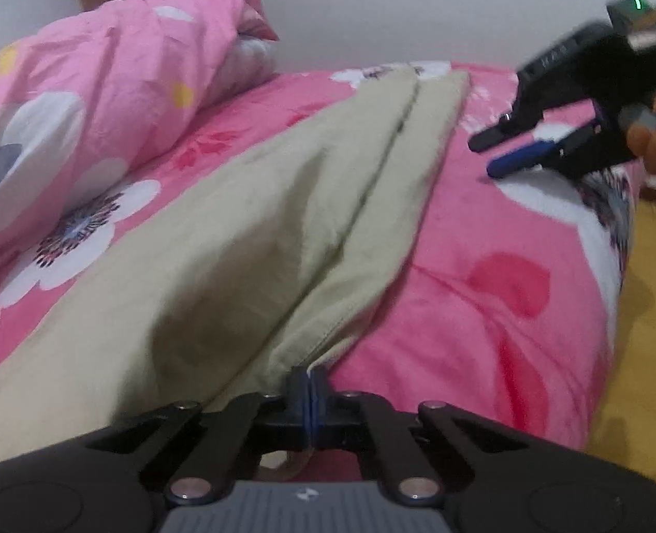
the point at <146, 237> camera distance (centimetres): 30.0
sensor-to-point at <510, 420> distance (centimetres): 13.7
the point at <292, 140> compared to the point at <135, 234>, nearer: point at <135, 234>
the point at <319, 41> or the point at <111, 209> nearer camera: point at <111, 209>
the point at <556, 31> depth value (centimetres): 98.1
